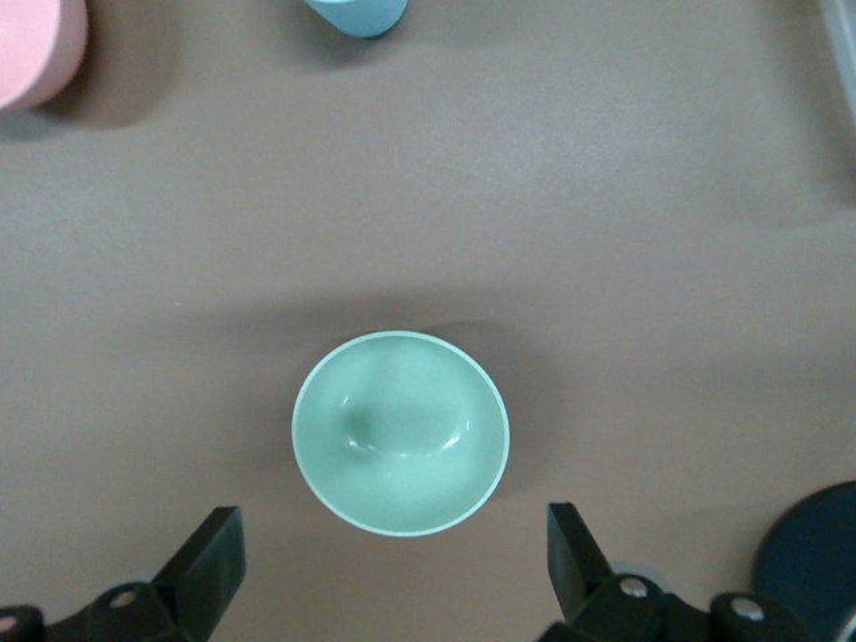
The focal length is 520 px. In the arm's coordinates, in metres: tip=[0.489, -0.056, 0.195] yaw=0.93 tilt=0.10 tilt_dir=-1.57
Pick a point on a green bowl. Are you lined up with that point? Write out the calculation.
Green bowl: pixel (399, 424)
Where the gripper would land: (435, 361)
Error right in the picture: about -0.026 m
Error up in the picture: about -0.047 m
Picture right, in the arm's axes = (cos(yaw), sin(yaw)) = (cos(0.93), sin(0.93)) = (0.598, 0.802)
Picture up, in the arm's axes = (-sin(yaw), cos(yaw)) = (-0.802, 0.598)
Move = error right * picture right + error up * picture up = -0.026 * (0.598, 0.802) + (-0.047) * (-0.802, 0.598) = (0.022, -0.049) m
New position = tip + move = (0.489, -0.056) + (0.022, -0.049) = (0.511, -0.105) m
Distance to move = sqrt(0.022^2 + (-0.049)^2) = 0.054 m
Lined up (within 0.02 m)? 0.054 >= 0.02, so no
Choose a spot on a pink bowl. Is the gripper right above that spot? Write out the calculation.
Pink bowl: pixel (43, 32)
Where the gripper would land: (435, 361)
Error right in the picture: about -0.241 m
Error up in the picture: about 0.212 m
Picture right, in the arm's axes = (cos(yaw), sin(yaw)) = (cos(0.93), sin(0.93)) = (0.598, 0.802)
Picture up, in the arm's axes = (-sin(yaw), cos(yaw)) = (-0.802, 0.598)
Move = error right * picture right + error up * picture up = -0.241 * (0.598, 0.802) + 0.212 * (-0.802, 0.598) = (-0.314, -0.067) m
New position = tip + move = (0.489, -0.056) + (-0.314, -0.067) = (0.175, -0.123) m
Distance to move = sqrt((-0.314)^2 + (-0.067)^2) = 0.321 m
Lined up (within 0.02 m)? 0.321 >= 0.02, so no
